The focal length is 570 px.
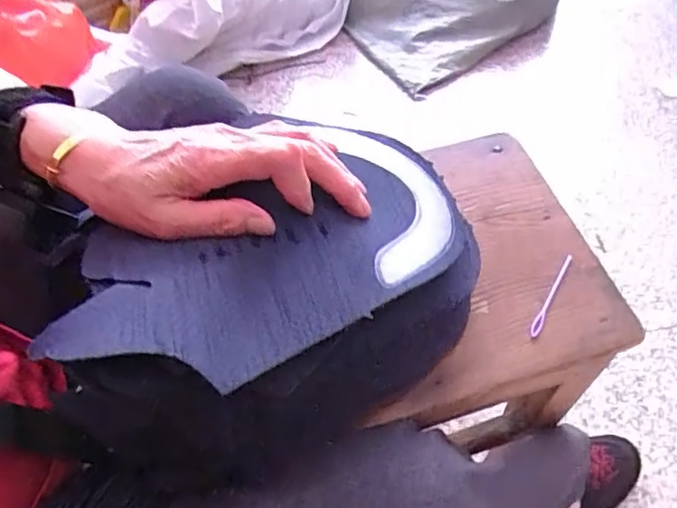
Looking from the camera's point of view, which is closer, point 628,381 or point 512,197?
point 512,197

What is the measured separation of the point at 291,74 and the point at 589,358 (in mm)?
946

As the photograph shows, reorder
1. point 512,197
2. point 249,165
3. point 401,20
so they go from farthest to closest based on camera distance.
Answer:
point 401,20
point 512,197
point 249,165

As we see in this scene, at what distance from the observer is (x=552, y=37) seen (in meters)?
1.29

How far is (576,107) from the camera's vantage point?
1.17m

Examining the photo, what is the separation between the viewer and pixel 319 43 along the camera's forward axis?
119.1 centimetres

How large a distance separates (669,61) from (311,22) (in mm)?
815

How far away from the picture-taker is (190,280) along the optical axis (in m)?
0.30

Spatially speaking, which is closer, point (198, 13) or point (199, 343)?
point (199, 343)

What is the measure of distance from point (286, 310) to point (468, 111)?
37.47 inches

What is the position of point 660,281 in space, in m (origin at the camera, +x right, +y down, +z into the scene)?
(0.544, 0.047, 0.926)

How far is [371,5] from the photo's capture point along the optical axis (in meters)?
1.18

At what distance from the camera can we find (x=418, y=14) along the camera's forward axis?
116.3cm

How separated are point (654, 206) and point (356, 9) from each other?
71.2cm

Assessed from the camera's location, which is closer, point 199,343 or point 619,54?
point 199,343

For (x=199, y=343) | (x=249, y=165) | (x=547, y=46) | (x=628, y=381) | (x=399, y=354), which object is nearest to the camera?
(x=199, y=343)

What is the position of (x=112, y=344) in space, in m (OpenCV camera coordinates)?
(-0.101, 0.041, 0.262)

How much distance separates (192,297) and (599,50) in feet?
4.33

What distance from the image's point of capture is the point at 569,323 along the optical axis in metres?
0.41

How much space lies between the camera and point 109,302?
29.2 centimetres

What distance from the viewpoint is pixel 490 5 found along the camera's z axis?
1.19 meters

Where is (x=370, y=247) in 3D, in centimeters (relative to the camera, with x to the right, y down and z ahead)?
(1.9, -0.4, 33.4)

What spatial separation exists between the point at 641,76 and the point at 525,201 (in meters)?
0.97
